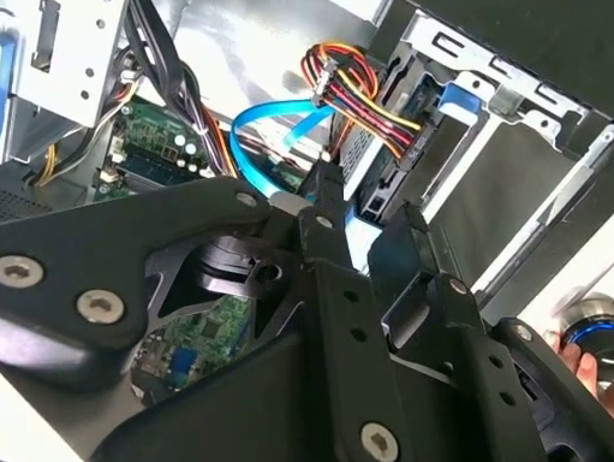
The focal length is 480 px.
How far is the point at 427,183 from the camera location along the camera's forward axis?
0.223m

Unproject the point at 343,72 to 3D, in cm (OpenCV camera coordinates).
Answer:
(1.5, -6.7, 20.2)

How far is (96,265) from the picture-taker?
74mm

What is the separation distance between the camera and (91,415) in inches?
2.54

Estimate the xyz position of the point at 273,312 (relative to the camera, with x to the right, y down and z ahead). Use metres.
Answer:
(-0.008, 0.018, 0.109)

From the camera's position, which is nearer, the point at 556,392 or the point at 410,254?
the point at 556,392

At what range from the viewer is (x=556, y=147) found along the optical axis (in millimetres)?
202

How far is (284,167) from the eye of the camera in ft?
1.119

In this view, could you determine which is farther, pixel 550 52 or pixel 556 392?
pixel 550 52

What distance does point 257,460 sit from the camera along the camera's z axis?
6.1 centimetres

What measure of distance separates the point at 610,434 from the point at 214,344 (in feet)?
1.381

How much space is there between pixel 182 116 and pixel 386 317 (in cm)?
21.4

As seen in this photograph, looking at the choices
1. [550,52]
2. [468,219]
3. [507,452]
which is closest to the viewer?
[507,452]

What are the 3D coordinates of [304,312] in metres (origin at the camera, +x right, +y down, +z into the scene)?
(0.000, 0.015, 0.090)

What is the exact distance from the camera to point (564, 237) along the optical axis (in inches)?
8.24

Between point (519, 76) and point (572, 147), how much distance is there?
4.0cm

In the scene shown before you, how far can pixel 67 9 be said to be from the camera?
0.182 metres

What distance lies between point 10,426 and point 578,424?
0.100m

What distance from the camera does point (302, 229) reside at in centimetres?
11.1

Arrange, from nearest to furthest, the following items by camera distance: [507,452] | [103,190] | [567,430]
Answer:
[507,452], [567,430], [103,190]

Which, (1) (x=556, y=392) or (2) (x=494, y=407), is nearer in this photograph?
(2) (x=494, y=407)

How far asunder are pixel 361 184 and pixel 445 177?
43 mm

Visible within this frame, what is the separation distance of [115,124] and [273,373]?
328 millimetres
